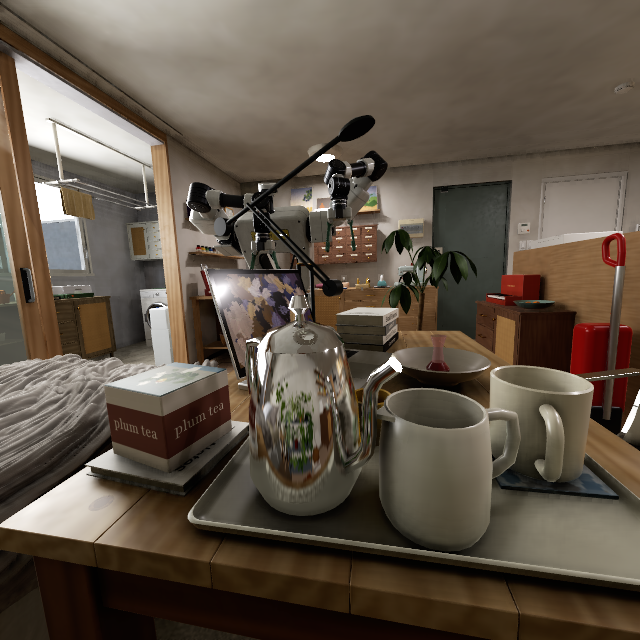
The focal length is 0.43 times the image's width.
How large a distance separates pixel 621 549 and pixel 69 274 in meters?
4.843

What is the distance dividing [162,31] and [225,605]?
8.186 ft

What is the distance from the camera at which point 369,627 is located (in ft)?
0.705

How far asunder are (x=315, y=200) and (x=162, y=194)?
2.019 metres

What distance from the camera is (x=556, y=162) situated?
3567 mm

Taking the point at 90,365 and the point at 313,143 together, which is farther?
the point at 313,143

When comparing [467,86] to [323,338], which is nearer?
[323,338]

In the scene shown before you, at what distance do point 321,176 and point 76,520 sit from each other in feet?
14.530

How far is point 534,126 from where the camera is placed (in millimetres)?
2932

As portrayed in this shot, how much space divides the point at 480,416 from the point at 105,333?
4.321 meters

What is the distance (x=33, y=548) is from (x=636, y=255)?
7.381 feet

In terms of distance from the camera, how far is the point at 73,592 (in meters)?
0.257

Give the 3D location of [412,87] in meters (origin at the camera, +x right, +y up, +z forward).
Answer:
(0.708, 1.780, 2.252)

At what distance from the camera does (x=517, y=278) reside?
94.14 inches

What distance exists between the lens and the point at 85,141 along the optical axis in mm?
2917

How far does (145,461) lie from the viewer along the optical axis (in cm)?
30.0

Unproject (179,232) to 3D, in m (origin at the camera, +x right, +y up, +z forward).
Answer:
(-1.429, 0.890, 2.993)

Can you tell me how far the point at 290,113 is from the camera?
2549 mm

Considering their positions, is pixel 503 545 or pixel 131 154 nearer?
pixel 503 545

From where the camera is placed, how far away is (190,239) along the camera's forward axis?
3.169 m

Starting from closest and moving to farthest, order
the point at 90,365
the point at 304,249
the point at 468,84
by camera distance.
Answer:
the point at 90,365 → the point at 304,249 → the point at 468,84

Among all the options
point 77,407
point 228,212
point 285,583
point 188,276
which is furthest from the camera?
point 228,212

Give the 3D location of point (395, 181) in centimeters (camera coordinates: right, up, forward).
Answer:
(101.0, 185.2, 393.4)
